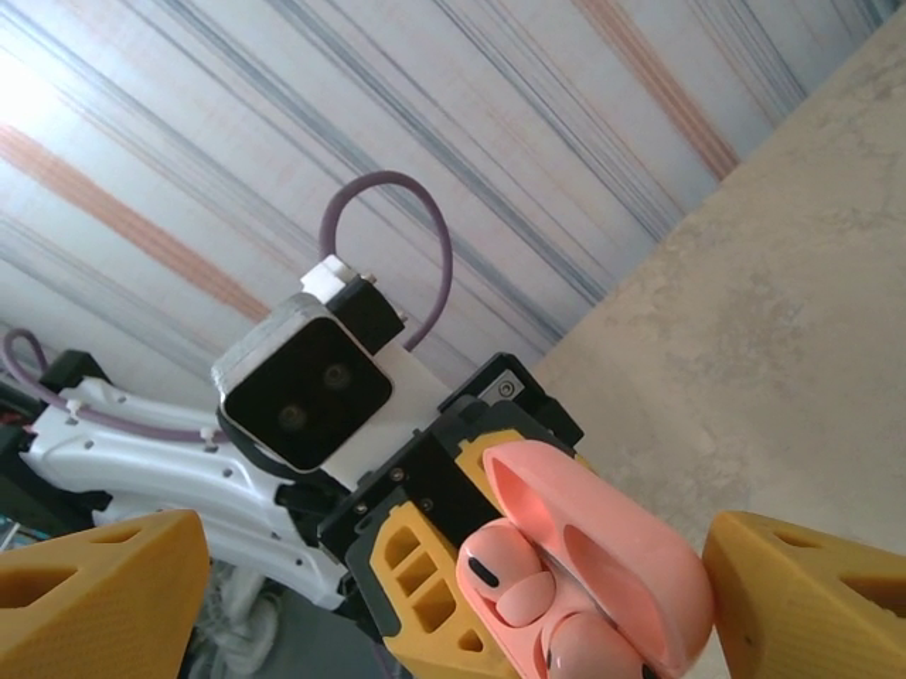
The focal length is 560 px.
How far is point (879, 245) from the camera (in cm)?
43.3
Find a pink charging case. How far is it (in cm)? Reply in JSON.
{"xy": [617, 562], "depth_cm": 9.3}
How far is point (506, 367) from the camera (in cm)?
20.8
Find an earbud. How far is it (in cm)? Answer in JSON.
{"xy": [507, 573], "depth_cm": 11.3}
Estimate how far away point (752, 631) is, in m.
0.079
